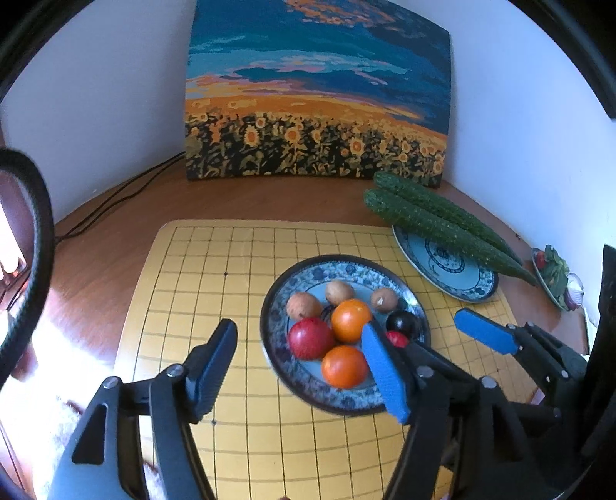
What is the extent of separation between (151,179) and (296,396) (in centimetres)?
37.8

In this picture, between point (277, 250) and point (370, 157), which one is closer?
point (277, 250)

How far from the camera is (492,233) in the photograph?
0.248m

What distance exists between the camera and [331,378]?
0.140 m

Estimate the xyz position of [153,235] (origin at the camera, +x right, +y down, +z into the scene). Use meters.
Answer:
(-0.172, -0.031, 0.243)

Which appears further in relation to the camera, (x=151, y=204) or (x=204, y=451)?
(x=151, y=204)

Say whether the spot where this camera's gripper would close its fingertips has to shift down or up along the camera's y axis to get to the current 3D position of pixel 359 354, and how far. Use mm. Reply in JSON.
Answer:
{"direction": "down", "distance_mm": 28}

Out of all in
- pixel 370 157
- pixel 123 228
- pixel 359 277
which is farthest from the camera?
pixel 370 157

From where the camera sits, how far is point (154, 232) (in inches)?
9.72

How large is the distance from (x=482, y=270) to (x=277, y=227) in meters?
0.288

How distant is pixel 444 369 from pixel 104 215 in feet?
1.349

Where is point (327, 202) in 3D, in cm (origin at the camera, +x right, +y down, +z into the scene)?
(4.2, -8.3, 32.3)

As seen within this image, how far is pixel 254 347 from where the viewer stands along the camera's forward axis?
0.574ft

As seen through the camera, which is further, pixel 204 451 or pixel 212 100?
pixel 212 100

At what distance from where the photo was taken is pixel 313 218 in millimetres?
293

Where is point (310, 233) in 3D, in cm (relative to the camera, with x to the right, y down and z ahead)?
(1.5, -3.2, 26.8)

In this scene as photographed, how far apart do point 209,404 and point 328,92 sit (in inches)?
15.65

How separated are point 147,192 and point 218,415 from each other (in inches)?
12.76

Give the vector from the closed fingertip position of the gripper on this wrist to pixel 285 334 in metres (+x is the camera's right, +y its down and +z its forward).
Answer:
(-0.009, 0.023, 0.049)

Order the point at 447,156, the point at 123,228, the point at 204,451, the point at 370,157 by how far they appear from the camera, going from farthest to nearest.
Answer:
the point at 447,156
the point at 370,157
the point at 123,228
the point at 204,451

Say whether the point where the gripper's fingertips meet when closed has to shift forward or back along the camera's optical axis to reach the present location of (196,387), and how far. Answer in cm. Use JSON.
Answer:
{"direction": "back", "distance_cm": 6.0}

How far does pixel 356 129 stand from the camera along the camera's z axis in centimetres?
33.6

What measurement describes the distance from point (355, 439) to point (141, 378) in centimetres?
16.9

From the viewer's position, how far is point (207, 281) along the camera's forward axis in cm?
20.9

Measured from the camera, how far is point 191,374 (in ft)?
0.247

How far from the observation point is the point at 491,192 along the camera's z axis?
15.66 inches

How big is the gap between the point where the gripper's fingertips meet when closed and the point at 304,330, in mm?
27
